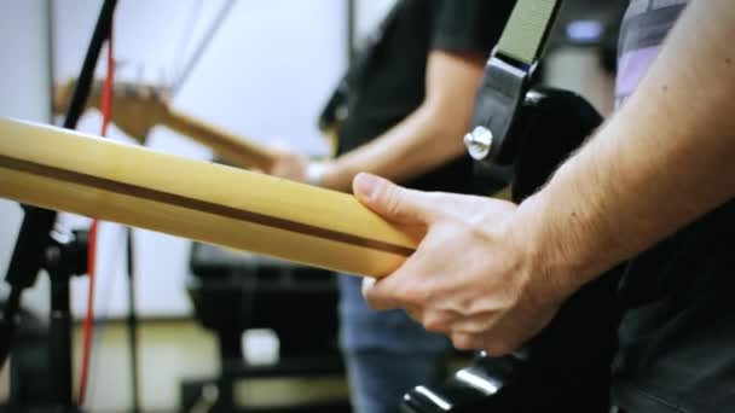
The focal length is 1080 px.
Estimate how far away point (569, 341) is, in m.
1.088
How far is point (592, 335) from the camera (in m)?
1.081
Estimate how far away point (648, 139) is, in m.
0.894
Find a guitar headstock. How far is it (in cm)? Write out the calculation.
Location: (125, 104)
Edge pixels: (53, 93), (167, 112)
Apparent span = √((167 - 53)² + (112 - 93)²) = 116 px
Physical span ≈ 18.0 cm
Depth = focal length × physical span / apparent span = 1080 × 18.0 / 116 = 167.6 cm
